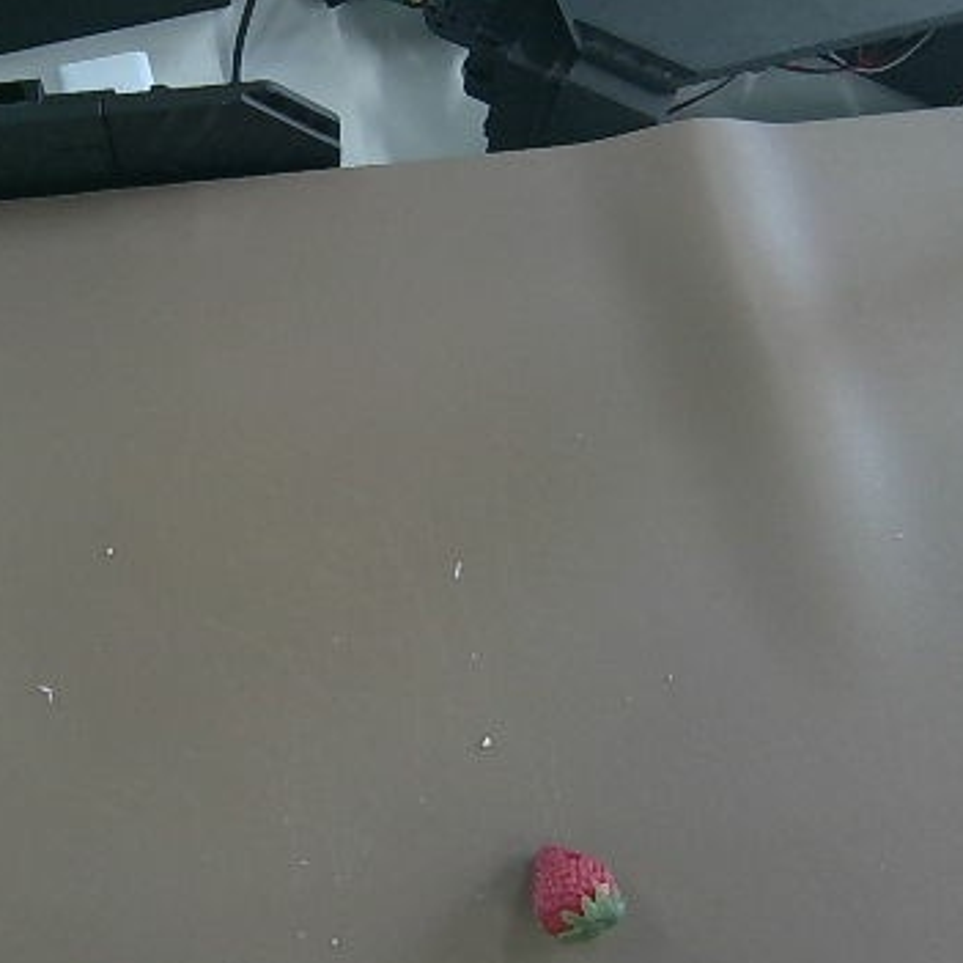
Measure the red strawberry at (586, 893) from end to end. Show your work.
True size ≈ 3.2 cm
Edge pixels: (533, 893), (621, 893)
Size in pixels = 621 − 533 = 88 px
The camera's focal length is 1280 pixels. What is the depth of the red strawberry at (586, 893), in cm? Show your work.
Distance from the camera = focal length × true size ÷ size in pixels = 1280 × 3.2 ÷ 88 = 46.5 cm
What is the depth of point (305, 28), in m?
0.76
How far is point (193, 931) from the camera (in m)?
0.49
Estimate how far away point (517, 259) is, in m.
0.59
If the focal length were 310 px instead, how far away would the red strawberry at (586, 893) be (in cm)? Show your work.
Distance from the camera = focal length × true size ÷ size in pixels = 310 × 3.2 ÷ 88 = 11.3 cm
